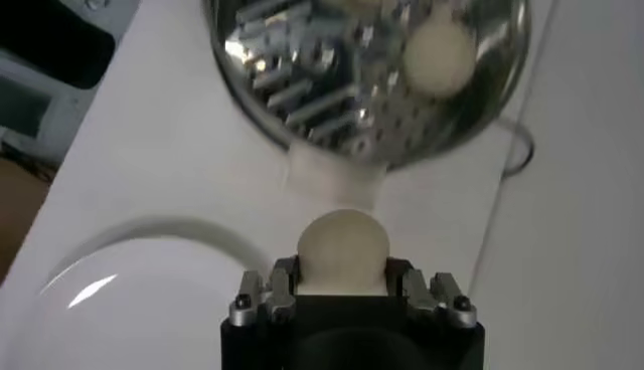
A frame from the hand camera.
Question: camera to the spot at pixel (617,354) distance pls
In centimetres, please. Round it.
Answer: ~56 centimetres

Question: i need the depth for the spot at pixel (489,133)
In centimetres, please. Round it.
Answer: ~54 centimetres

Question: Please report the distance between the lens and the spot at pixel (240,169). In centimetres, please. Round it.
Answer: ~46 centimetres

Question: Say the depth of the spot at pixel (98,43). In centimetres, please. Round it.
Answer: ~88 centimetres

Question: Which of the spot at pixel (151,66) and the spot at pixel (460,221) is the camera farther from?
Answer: the spot at pixel (460,221)

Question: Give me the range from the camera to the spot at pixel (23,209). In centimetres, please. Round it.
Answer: ~108 centimetres

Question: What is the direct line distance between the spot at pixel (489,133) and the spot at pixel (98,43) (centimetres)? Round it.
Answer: ~98 centimetres

